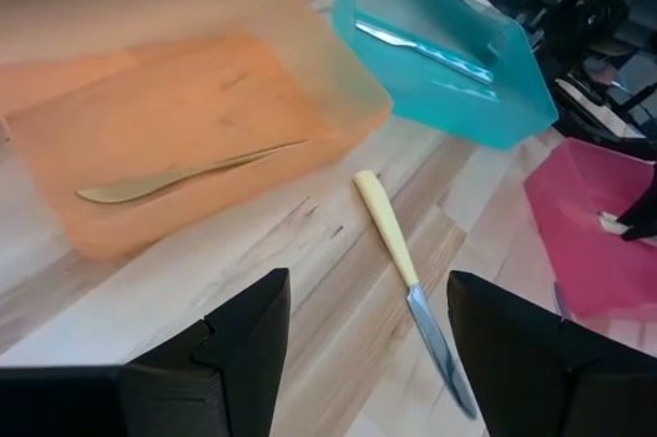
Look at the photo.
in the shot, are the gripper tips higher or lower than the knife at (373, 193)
The gripper tips are lower in the shot.

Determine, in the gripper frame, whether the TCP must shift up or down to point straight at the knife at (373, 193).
You'd move down.

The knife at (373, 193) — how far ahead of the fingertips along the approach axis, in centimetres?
Looks like 24.5 centimetres.

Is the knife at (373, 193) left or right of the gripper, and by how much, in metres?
Estimate: 0.025 metres to the right.

